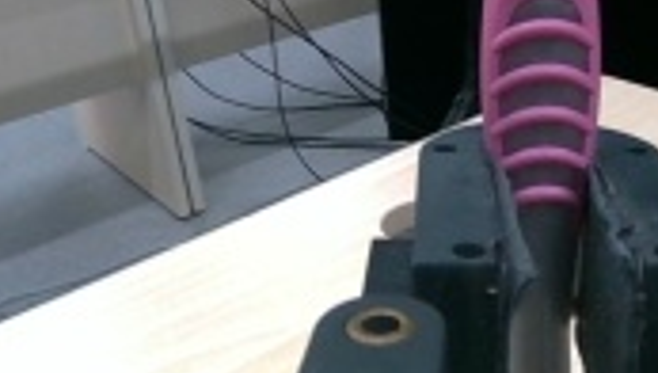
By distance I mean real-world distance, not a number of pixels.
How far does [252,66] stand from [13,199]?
25.53 inches

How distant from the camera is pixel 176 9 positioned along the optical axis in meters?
1.612

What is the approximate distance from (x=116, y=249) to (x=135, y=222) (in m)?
0.098

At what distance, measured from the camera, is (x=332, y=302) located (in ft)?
1.388

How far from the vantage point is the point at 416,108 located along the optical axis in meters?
1.575

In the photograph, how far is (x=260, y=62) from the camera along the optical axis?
7.259 feet

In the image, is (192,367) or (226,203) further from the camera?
(226,203)

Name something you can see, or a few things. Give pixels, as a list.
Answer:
- toothbrush (538,89)

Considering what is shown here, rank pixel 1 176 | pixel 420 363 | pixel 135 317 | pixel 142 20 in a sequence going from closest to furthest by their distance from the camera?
pixel 420 363 → pixel 135 317 → pixel 142 20 → pixel 1 176

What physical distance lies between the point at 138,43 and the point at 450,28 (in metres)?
0.583

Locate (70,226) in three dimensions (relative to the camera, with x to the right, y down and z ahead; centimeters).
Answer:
(-53.4, 8.0, 186.5)

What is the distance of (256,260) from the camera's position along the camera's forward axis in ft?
1.532

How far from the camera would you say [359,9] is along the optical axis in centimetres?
180.7

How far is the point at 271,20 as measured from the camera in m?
1.712

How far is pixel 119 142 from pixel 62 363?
158.0 cm

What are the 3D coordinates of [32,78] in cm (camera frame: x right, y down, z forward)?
(-51.0, -19.3, 154.3)

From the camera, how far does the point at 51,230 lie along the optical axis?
185.4cm

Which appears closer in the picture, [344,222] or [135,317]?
[135,317]
